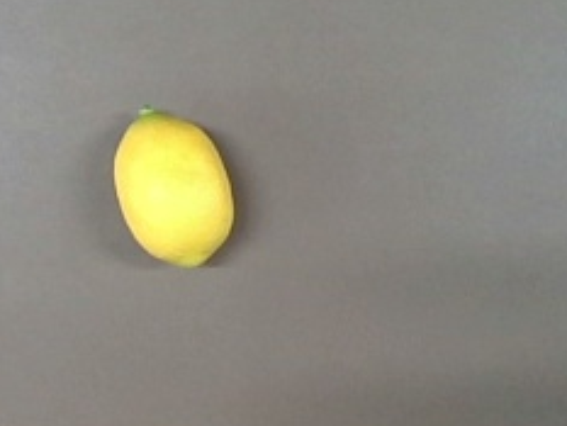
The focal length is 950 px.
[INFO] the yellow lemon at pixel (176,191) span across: 0.064 m
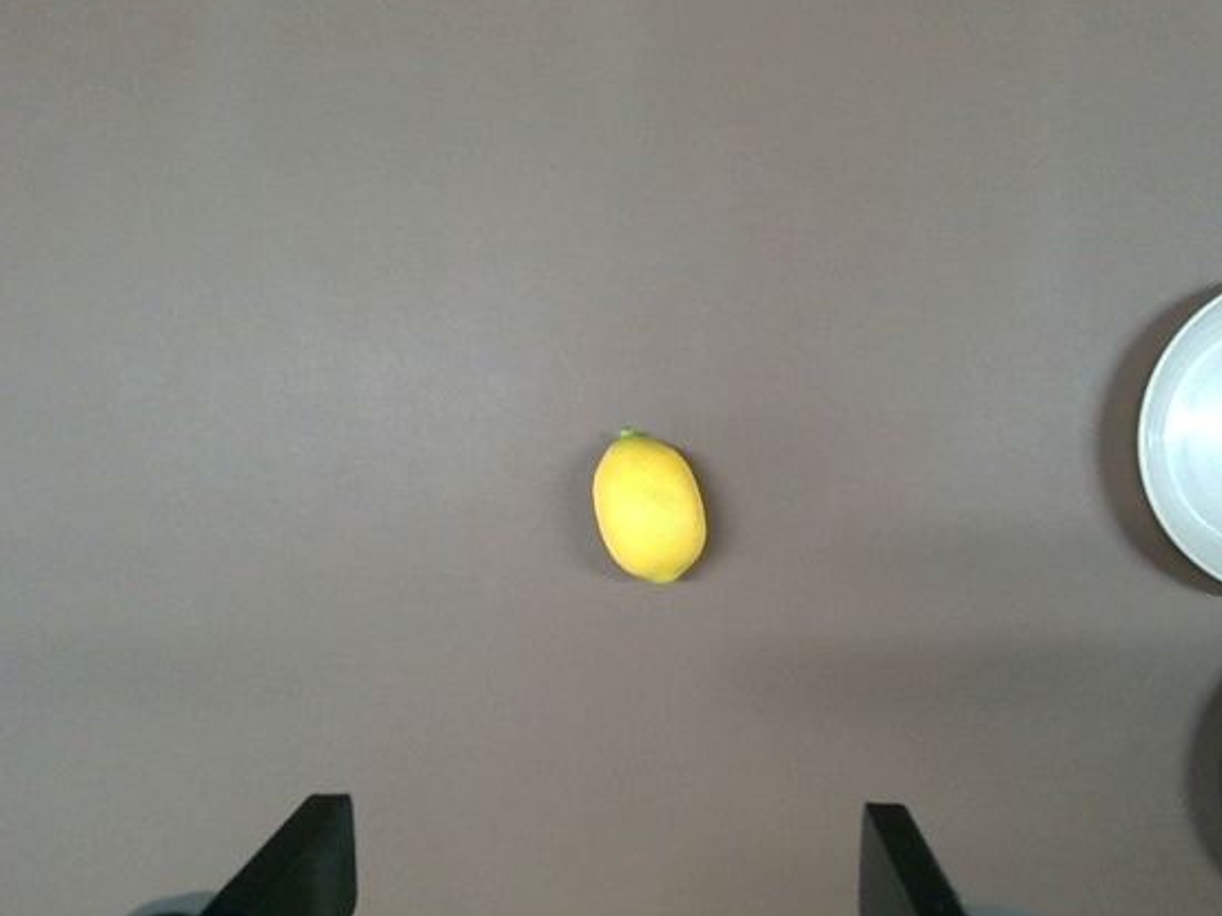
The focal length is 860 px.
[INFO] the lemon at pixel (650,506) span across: 0.063 m
